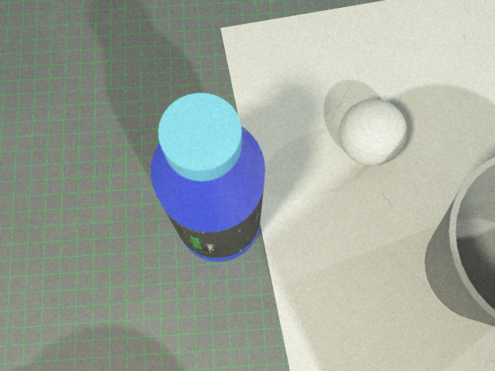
The camera is separated from the ball at pixel (373, 132) by 12.8 inches.
For the spot at pixel (143, 64) versus the bottle at pixel (209, 176), the deeper object is the spot at pixel (143, 64).
Seen from the camera, the spot at pixel (196, 151) lies at a depth of 8.1 inches.
Between the spot at pixel (478, 270) and the spot at pixel (469, 185), the one closer to the camera is the spot at pixel (469, 185).
The estimated distance from the bottle at pixel (209, 176) to the spot at pixel (308, 117) is 6.7 inches.
The camera sees the spot at pixel (349, 131) at a depth of 13.1 inches.
